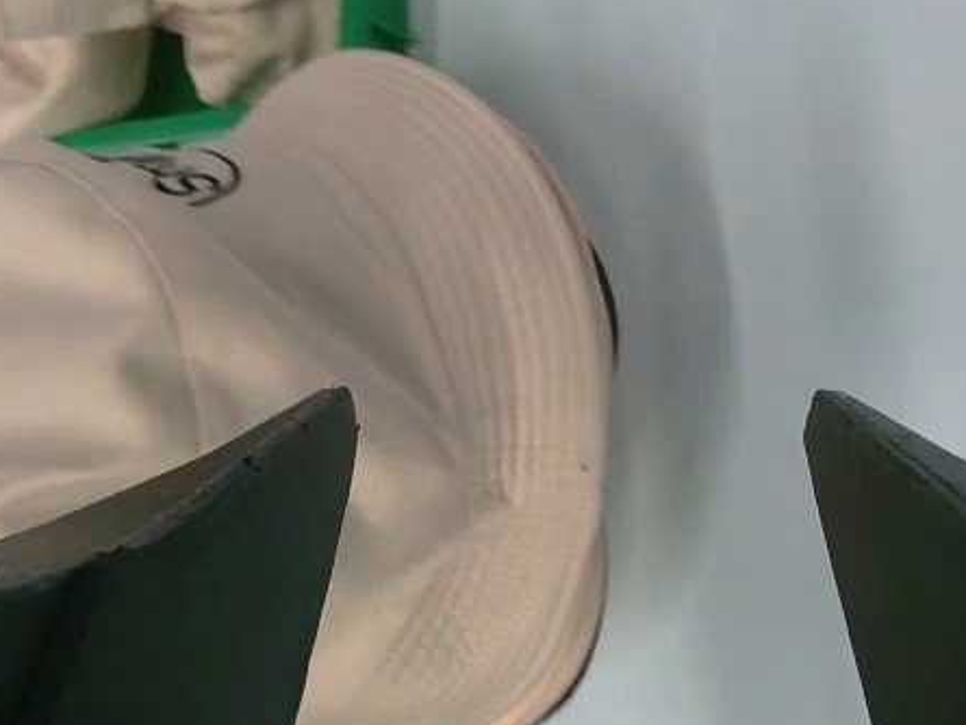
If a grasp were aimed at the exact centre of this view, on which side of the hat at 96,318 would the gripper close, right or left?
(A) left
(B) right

B

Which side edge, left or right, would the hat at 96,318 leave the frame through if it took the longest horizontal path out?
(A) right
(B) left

A

